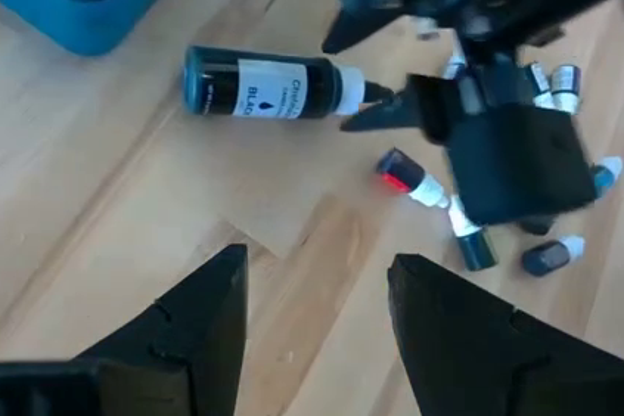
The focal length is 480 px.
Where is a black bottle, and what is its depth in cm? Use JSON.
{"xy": [263, 89], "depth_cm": 23.9}
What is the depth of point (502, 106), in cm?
16.5
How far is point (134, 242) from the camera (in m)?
0.234
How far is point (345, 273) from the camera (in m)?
0.270
